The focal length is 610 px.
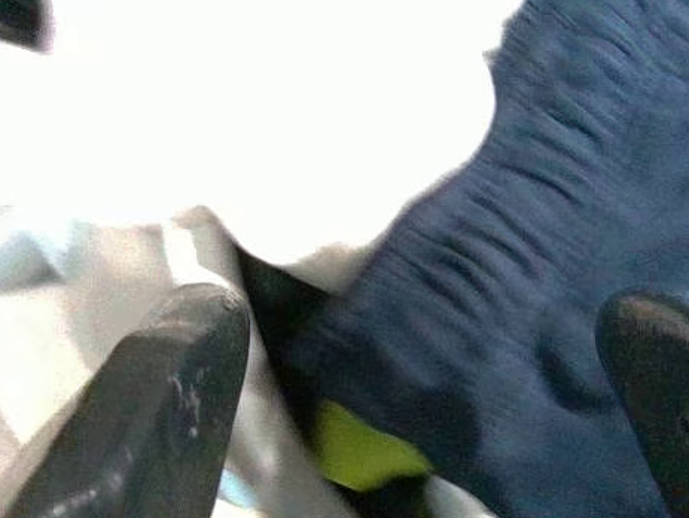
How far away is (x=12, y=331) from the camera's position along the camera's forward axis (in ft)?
1.899

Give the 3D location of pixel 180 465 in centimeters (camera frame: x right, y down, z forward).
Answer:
(-1.8, 2.3, 6.9)

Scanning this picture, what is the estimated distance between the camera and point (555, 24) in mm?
137

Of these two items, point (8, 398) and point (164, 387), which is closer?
point (164, 387)

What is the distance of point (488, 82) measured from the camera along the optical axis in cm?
13.5

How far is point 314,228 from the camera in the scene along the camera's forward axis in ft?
0.433

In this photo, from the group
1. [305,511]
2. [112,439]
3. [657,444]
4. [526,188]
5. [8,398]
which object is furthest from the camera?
[8,398]

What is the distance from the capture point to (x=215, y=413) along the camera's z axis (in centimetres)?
7.9

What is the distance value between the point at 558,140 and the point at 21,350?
0.580 m

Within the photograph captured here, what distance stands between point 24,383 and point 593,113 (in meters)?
0.593

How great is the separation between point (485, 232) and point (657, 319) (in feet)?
0.157

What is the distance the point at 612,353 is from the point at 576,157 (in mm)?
53

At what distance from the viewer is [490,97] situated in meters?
0.134

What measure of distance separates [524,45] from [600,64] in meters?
0.019

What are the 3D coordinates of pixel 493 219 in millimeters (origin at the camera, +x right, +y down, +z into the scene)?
(32, -8, 127)

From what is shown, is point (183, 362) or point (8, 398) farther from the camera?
point (8, 398)

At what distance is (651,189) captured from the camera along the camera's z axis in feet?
0.436

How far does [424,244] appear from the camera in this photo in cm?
12.8

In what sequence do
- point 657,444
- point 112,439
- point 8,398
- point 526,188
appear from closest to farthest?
1. point 112,439
2. point 657,444
3. point 526,188
4. point 8,398

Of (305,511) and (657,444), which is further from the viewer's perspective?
(305,511)

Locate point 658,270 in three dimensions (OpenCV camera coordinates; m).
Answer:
(0.068, 0.002, 0.125)

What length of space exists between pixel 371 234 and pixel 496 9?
59 millimetres

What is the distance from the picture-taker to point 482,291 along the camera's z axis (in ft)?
0.405
